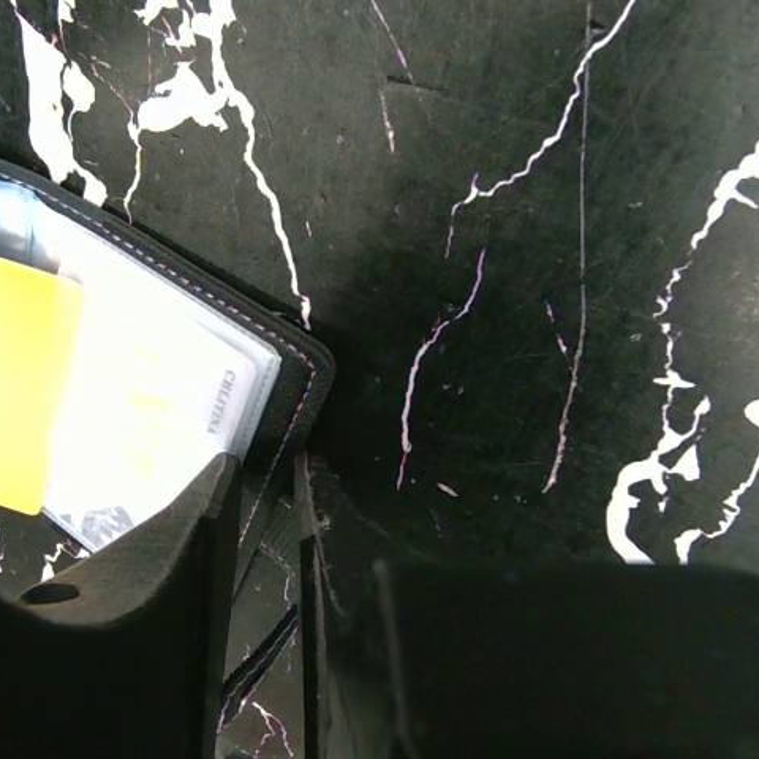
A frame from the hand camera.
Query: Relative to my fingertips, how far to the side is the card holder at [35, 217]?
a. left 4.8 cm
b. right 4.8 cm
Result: a
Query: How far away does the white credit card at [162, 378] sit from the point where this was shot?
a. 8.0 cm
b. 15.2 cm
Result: b
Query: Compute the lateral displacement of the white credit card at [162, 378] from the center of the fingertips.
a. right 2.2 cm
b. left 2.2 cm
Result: b
